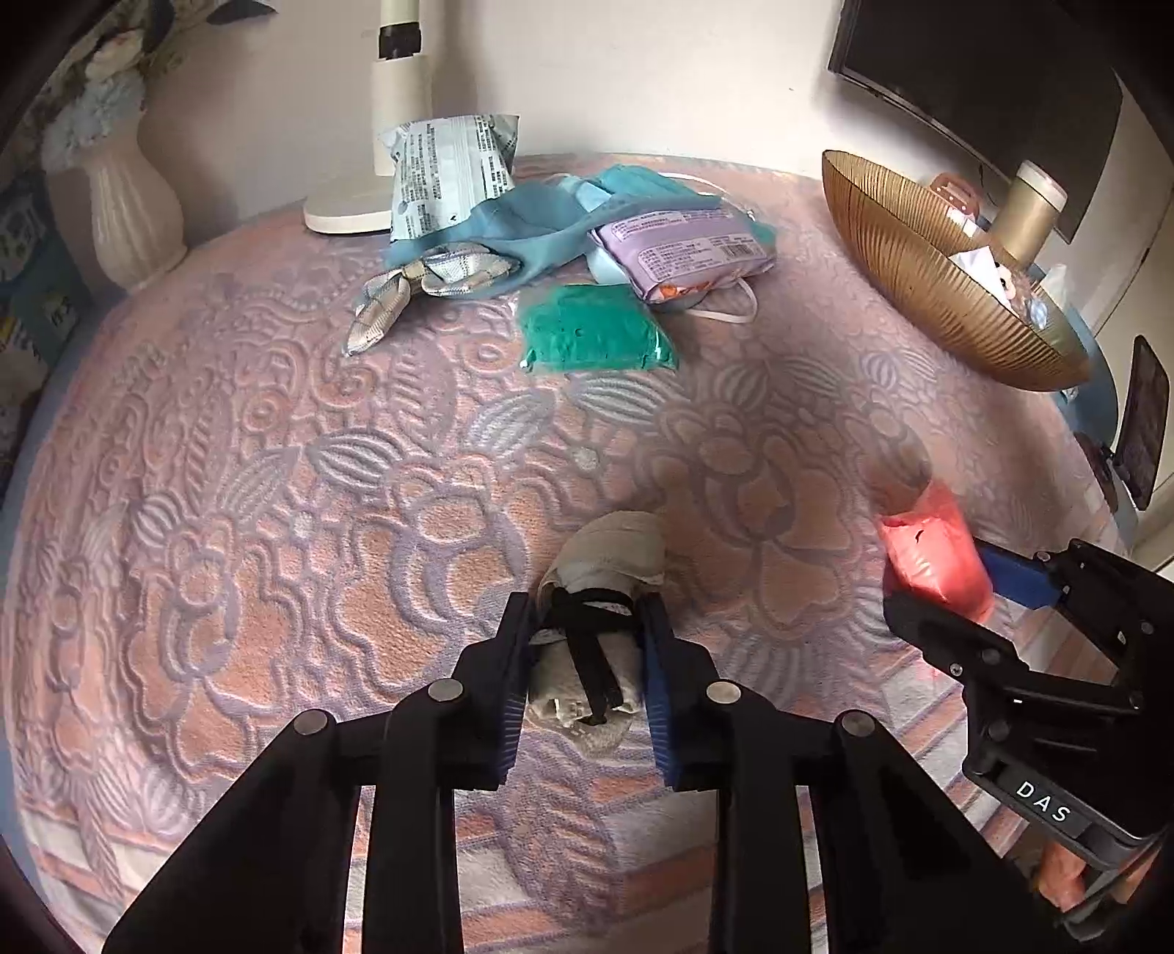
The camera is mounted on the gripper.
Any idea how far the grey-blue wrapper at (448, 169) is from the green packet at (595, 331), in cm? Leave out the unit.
13.8
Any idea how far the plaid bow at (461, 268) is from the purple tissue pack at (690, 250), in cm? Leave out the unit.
9.5
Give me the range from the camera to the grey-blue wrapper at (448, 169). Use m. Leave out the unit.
0.187
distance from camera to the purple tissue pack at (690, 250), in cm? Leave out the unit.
16.4
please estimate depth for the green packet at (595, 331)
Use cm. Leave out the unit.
15.6
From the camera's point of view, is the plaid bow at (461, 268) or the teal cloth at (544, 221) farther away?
teal cloth
